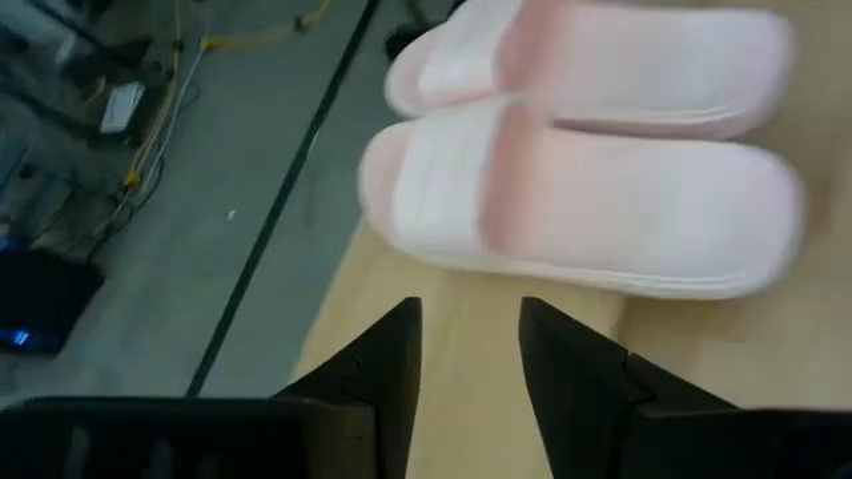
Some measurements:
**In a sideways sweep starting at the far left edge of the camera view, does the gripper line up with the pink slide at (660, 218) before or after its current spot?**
After

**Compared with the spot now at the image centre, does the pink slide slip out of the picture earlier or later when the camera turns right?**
Later

